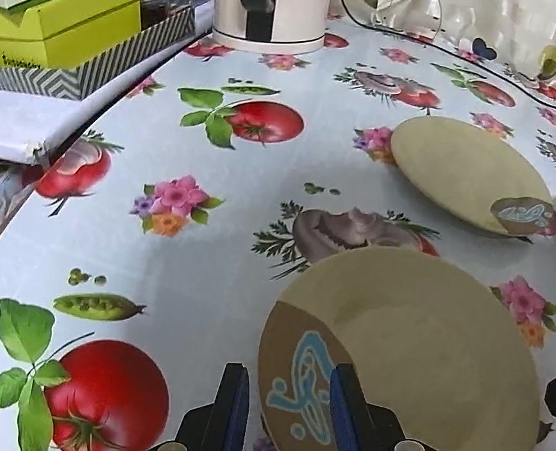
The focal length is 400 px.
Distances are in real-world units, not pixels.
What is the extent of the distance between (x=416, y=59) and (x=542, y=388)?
0.46m

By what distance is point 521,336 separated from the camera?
7.50 inches

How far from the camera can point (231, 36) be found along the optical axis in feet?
1.43

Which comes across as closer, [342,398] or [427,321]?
[342,398]

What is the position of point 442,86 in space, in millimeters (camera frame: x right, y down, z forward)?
(202, -179, 444)

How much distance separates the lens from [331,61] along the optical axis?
44.5 cm

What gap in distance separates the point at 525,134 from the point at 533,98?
167mm

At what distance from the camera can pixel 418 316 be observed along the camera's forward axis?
20.8 centimetres

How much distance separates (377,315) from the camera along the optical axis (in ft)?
0.68

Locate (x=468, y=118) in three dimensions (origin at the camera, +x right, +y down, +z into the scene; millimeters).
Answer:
(208, -125, 392)

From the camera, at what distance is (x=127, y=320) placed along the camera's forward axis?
0.20 m

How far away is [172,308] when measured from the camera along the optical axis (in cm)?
20.4

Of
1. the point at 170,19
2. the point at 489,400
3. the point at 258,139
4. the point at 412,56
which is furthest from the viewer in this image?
the point at 412,56

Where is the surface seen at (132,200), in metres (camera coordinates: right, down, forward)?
(-0.099, -0.019, 0.257)

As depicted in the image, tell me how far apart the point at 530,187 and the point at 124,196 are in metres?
0.33

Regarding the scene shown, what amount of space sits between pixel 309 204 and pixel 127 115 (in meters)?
0.18

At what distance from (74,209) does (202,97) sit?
167 millimetres

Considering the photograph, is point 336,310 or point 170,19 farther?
point 170,19

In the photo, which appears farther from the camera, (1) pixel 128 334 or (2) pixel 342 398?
(1) pixel 128 334

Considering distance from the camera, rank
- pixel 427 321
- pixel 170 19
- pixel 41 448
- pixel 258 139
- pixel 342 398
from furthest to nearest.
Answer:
pixel 170 19 → pixel 258 139 → pixel 427 321 → pixel 41 448 → pixel 342 398

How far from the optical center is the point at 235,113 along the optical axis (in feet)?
1.11

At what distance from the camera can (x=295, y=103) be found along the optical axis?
1.177ft

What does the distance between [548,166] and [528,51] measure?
300 mm
